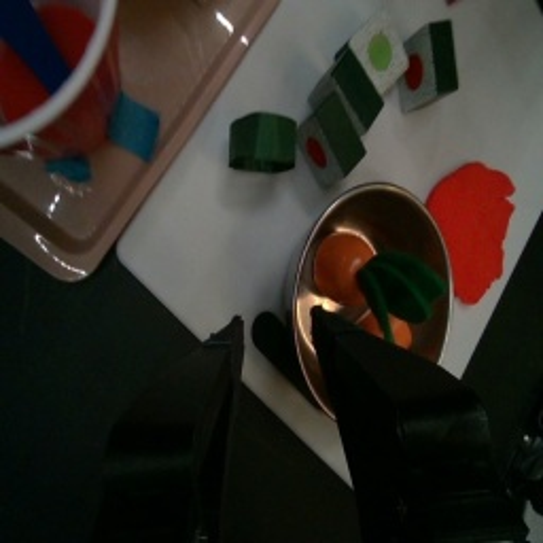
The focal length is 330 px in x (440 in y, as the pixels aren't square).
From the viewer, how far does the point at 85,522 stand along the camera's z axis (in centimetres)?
23.3

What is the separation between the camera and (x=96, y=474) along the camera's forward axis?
232 millimetres

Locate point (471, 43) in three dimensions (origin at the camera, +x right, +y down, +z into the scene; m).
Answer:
(0.170, -0.147, 0.280)

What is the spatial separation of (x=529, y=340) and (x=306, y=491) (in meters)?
0.247

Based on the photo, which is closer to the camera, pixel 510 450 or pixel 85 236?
pixel 85 236

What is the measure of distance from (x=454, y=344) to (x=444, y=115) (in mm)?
153

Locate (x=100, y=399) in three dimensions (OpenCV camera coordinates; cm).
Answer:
(-11.9, 6.5, 22.9)

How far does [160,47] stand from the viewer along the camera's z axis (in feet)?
0.717

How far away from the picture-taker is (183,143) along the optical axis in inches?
8.62

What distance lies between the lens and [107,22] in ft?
0.391

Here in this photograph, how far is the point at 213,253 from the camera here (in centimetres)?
23.9

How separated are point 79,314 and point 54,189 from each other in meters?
0.062

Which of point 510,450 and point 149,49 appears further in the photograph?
point 510,450

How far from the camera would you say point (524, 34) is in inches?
11.52

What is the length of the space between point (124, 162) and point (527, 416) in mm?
409

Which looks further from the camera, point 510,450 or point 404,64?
point 510,450

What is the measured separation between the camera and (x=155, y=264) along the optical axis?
230 mm

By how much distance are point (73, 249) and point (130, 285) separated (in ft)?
0.126

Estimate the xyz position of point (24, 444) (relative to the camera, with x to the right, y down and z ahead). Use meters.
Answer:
(-0.165, 0.085, 0.218)

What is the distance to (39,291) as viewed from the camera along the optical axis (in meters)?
0.213

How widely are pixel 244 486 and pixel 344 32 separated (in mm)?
274
